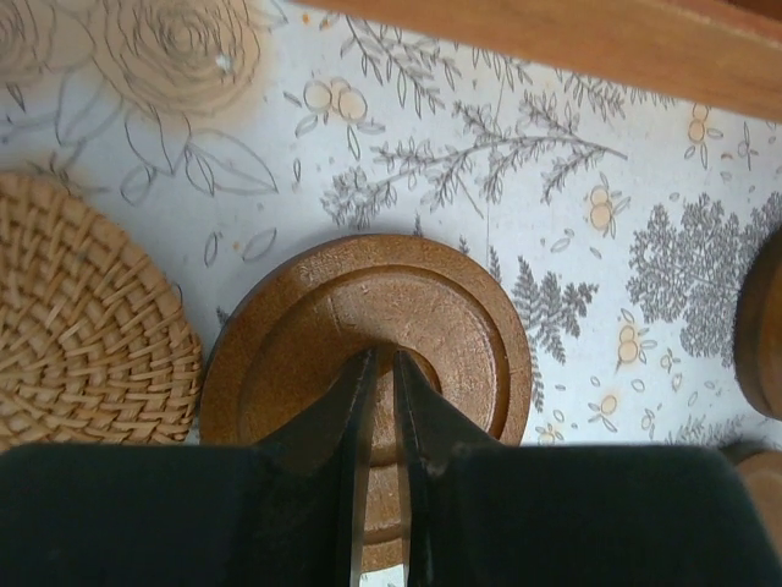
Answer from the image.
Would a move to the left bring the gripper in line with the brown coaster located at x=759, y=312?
no

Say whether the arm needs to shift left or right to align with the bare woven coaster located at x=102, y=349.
Easy: left.

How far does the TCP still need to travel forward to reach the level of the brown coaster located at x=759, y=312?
Roughly 5.4cm ahead of the tips.

